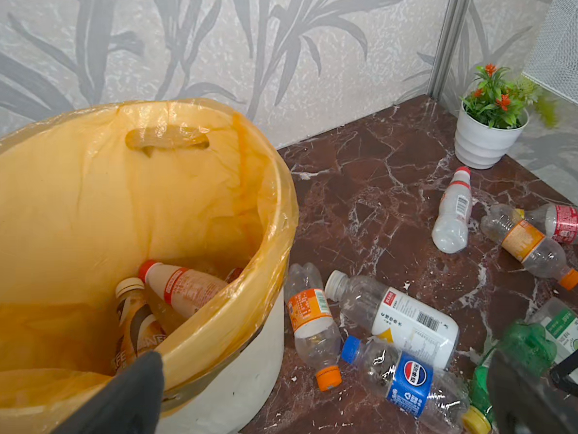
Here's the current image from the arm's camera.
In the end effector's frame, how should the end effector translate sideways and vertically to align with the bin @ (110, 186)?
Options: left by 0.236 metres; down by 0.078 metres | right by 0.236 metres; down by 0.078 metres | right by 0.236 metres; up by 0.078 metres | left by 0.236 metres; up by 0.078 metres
left by 0.236 metres; down by 0.078 metres
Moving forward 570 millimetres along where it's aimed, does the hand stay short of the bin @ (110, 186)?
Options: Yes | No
No
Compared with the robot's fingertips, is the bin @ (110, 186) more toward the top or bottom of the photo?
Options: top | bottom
top
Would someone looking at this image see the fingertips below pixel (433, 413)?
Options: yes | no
no
